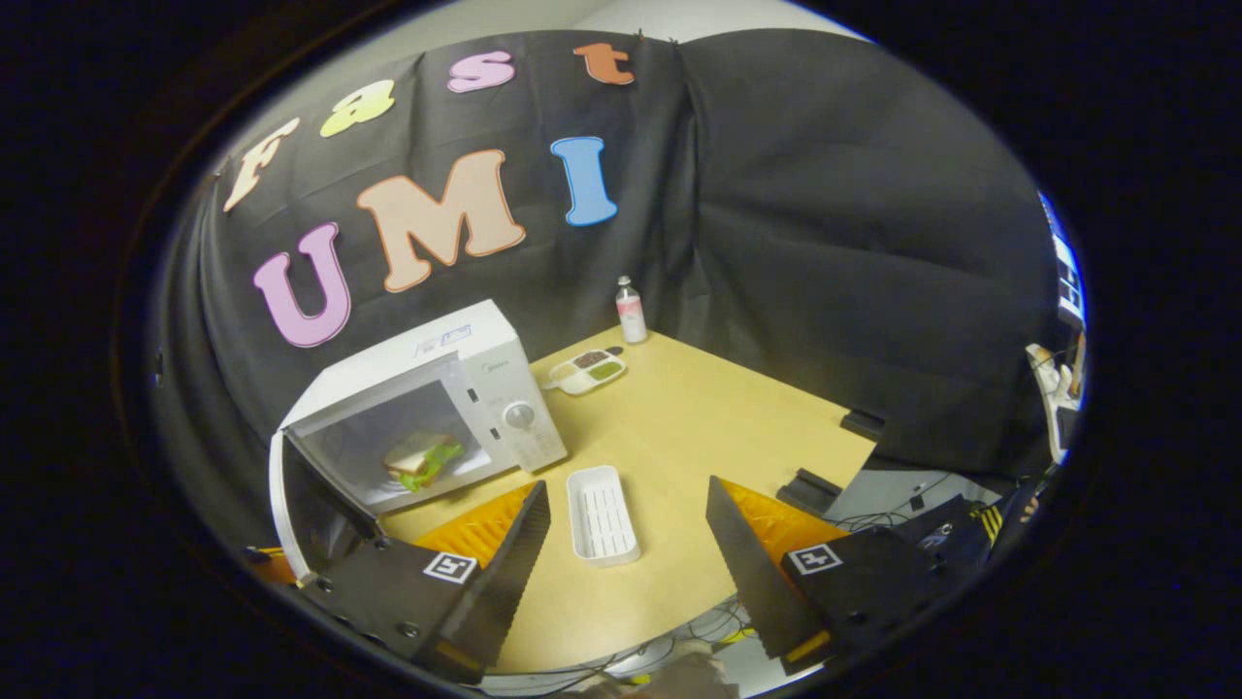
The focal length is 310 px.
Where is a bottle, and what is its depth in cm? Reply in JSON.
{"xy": [632, 312], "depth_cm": 76.8}
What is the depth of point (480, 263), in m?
0.67
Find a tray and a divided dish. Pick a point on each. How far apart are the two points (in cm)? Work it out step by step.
Tray: at (602, 501), depth: about 38.1 cm
Divided dish: at (584, 372), depth: about 71.3 cm
Offset across the image: about 19.2 cm
Depth offset = 71.3 - 38.1 = 33.2 cm
Distance = sqrt(offset across the image^2 + depth offset^2) = sqrt(19.2^2 + 33.2^2) = 38.4 cm
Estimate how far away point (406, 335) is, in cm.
49.8
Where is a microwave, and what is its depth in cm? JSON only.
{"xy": [427, 407], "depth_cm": 59.9}
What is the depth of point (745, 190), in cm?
76.6
